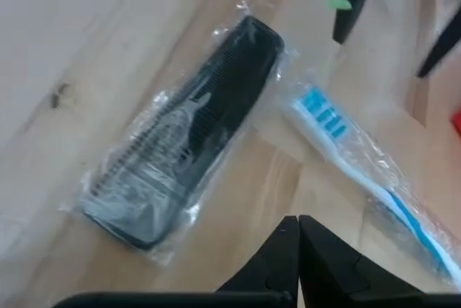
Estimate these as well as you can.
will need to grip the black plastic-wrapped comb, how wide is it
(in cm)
2.9 centimeters

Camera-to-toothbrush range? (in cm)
15.4 centimeters

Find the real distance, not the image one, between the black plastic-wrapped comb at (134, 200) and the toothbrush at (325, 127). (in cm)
9.3 centimeters

